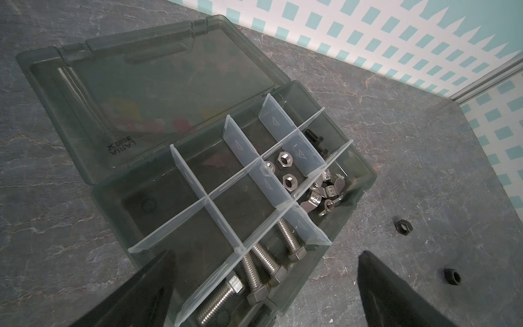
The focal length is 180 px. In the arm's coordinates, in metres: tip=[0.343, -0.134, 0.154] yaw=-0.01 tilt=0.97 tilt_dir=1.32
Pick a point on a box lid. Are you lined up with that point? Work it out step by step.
Box lid: at (129, 91)
Spot straight below the gripper: (229, 259)
Offset right in the image ~ -0.149 m
Offset up in the image ~ 0.197 m
Image right, in the arm's axes = (cos(yaw), sin(yaw)) = (cos(-0.01), sin(-0.01)) = (1.000, -0.010)
Image up, in the arm's axes = (-sin(yaw), cos(yaw)) = (0.010, 1.000)
Move = offset right * image right + offset up * image up = -0.149 * (1.000, -0.010) + 0.197 * (0.010, 1.000) = (-0.147, 0.198) m
Target = tip + move = (0.343, -0.134) + (-0.147, 0.198) = (0.196, 0.064) m
Distance to move = sqrt((-0.147)**2 + 0.198**2) = 0.247 m
Lined up (within 0.02 m)? 0.247 >= 0.02, so no
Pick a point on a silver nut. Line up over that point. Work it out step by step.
Silver nut: at (284, 161)
Spot straight below the gripper: (229, 259)
Offset right in the image ~ 0.082 m
Offset up in the image ~ 0.127 m
Image right, in the arm's axes = (cos(yaw), sin(yaw)) = (cos(-0.01), sin(-0.01)) = (1.000, -0.010)
Image up, in the arm's axes = (-sin(yaw), cos(yaw)) = (0.010, 1.000)
Move = offset right * image right + offset up * image up = 0.082 * (1.000, -0.010) + 0.127 * (0.010, 1.000) = (0.083, 0.126) m
Target = tip + move = (0.343, -0.134) + (0.083, 0.126) = (0.426, -0.008) m
Distance to move = sqrt(0.083**2 + 0.126**2) = 0.151 m
Lined up before moving (within 0.02 m)? 0.151 >= 0.02, so no
